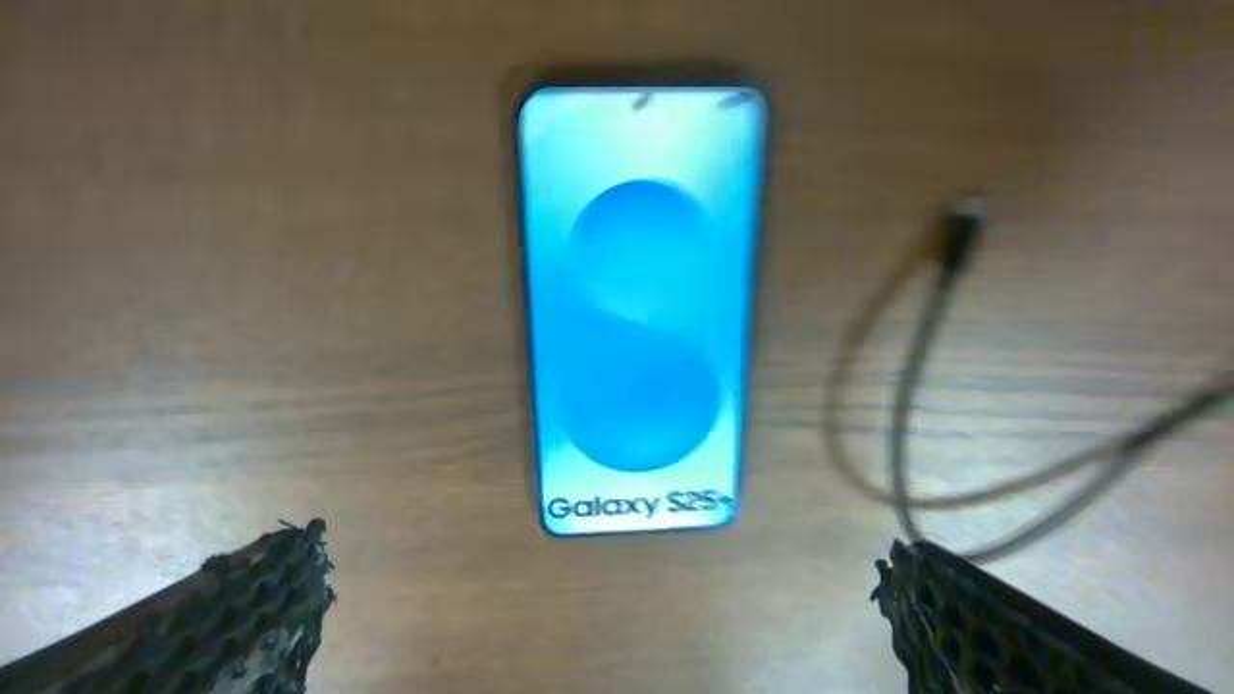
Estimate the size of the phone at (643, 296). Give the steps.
True size ≈ 15.6 cm
Endpoints: (641, 84), (646, 530)
Apparent size = √((646 - 641)² + (530 - 84)²) = 446 px
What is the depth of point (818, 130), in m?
0.203
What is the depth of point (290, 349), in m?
0.211
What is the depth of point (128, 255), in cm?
19.6
